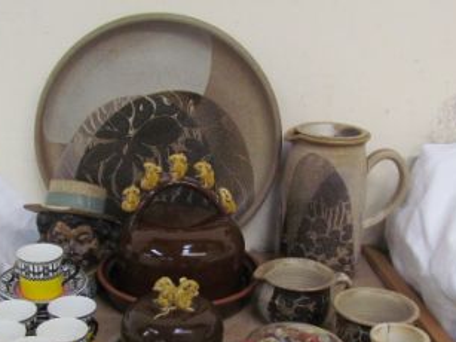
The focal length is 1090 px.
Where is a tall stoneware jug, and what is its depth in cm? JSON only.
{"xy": [331, 192], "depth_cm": 162.5}
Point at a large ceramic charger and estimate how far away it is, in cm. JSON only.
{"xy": [158, 109], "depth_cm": 167.8}
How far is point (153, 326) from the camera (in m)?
1.394
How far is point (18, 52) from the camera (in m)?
1.659
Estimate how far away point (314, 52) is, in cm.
167.1
